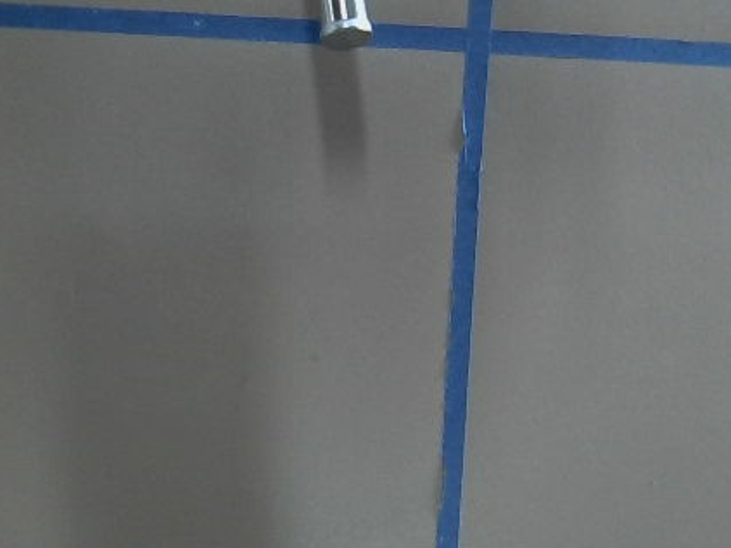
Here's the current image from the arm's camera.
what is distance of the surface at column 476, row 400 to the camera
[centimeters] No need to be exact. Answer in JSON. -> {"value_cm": 35}
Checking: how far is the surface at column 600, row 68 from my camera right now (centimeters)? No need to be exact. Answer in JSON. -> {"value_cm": 35}
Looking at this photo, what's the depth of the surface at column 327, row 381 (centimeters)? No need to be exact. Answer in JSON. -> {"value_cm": 35}
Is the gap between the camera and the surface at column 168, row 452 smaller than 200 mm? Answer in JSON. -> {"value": false}
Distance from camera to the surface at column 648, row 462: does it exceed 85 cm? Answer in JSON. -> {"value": false}
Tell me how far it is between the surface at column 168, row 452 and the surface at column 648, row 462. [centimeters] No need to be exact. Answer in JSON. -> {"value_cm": 21}
